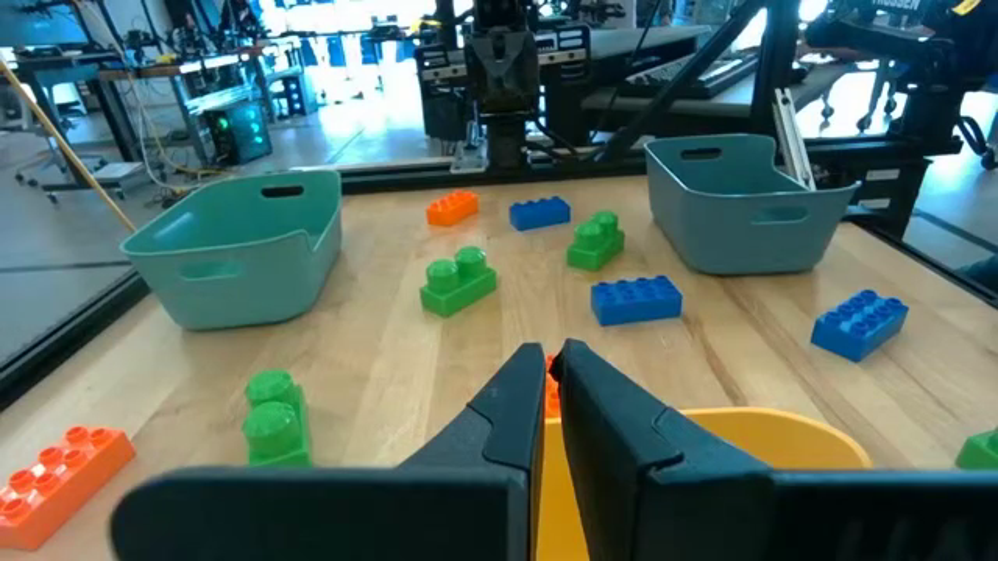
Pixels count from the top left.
(1) Of two statements, 'the green two-stud block @ [275, 426] is left of the centre' and 'the green two-stud block @ [275, 426] is right of the centre', which is true, the first or the second?
A) the second
B) the first
Solution: B) the first
(2) If you stood in front of the camera, facing it, which way, left or right, would you turn your head to look straight at the green two-stud block @ [275, 426]?
A) left
B) right
Solution: B) right
